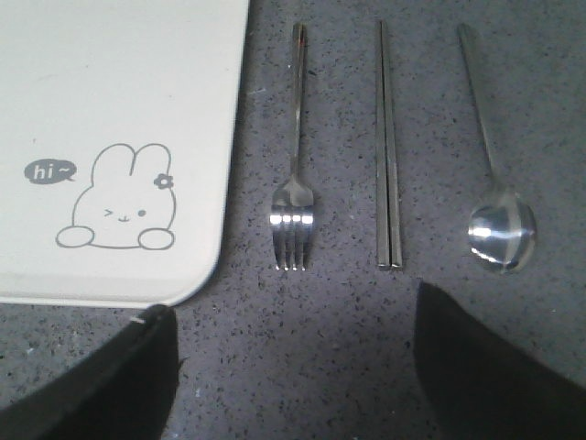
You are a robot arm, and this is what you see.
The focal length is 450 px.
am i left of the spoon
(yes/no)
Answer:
Yes
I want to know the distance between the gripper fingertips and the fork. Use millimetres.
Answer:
About 151 mm straight-line.
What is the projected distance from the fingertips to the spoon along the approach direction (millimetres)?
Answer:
Looks like 142 mm.
